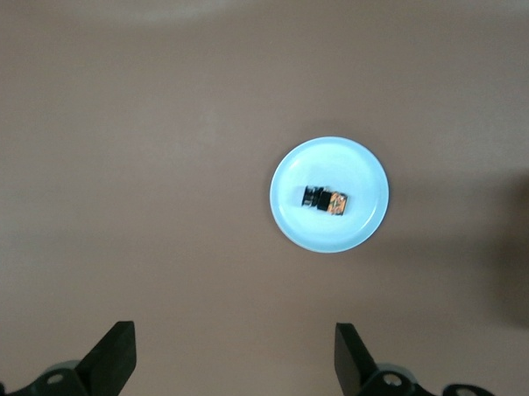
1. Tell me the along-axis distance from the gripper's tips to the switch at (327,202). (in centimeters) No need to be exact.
37 centimeters.
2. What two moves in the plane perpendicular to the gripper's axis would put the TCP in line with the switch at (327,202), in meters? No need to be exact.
0.12 meters right, 0.05 meters up.
